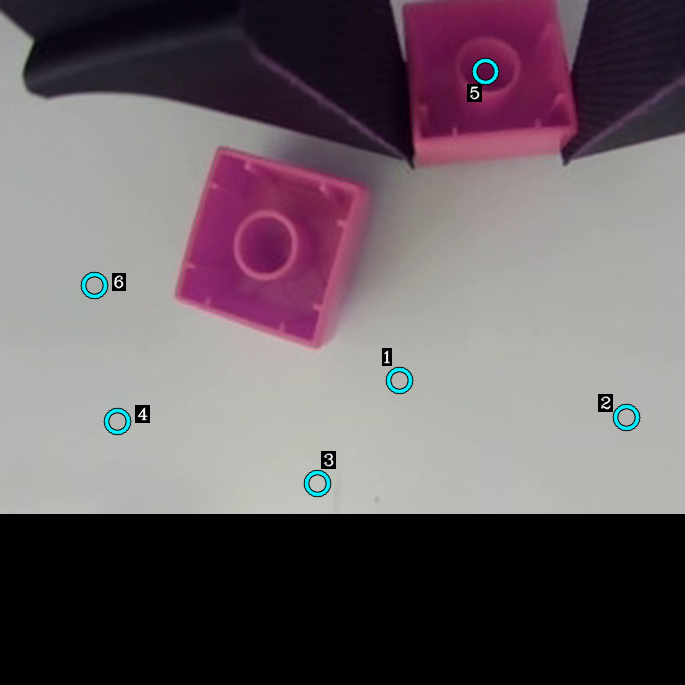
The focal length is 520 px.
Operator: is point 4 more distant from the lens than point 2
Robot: Yes.
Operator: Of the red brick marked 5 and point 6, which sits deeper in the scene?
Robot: Point 6.
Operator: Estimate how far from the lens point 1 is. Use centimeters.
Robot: 11.4 centimetres.
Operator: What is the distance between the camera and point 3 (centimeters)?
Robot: 11.6 centimetres.
